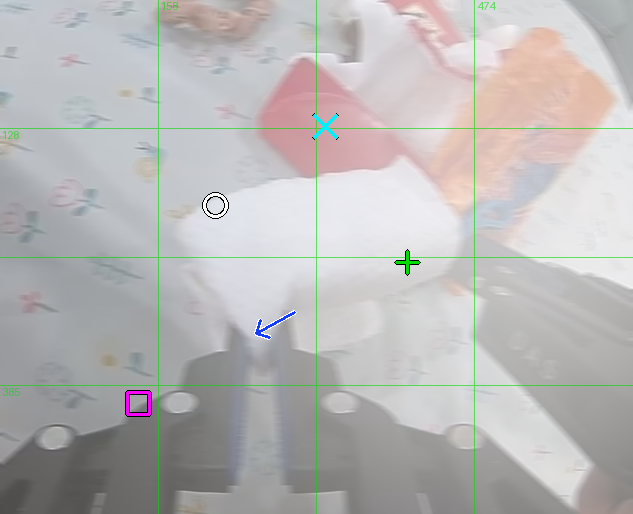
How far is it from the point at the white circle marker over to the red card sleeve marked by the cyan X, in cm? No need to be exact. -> 8 centimeters
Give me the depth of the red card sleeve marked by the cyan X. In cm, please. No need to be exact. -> 18 centimeters
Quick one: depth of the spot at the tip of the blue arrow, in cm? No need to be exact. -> 11 centimeters
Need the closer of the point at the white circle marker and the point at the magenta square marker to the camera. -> the point at the white circle marker
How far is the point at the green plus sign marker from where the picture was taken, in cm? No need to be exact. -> 14 centimeters
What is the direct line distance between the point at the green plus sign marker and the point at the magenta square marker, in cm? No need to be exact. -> 12 centimeters
